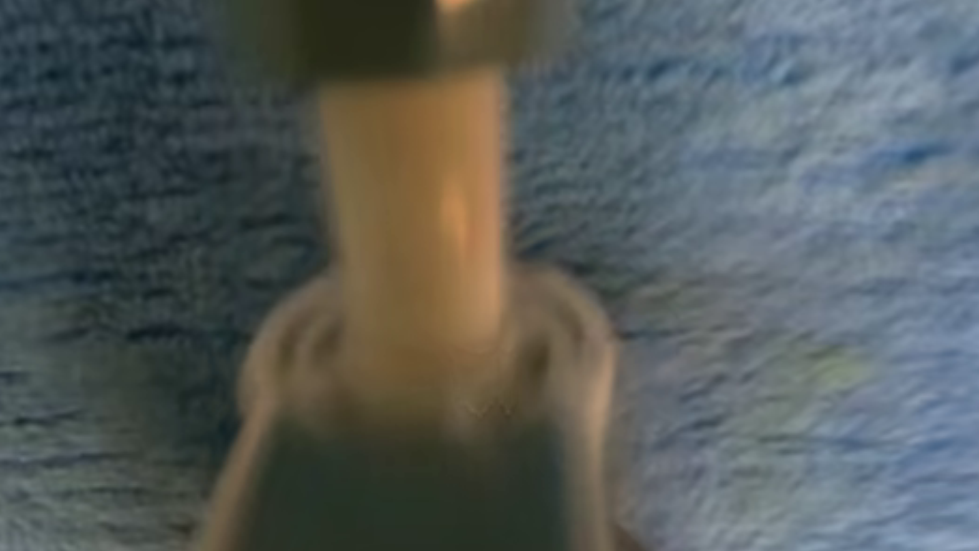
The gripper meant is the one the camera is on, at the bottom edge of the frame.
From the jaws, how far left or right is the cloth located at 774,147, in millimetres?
Maybe 35 mm to the right.

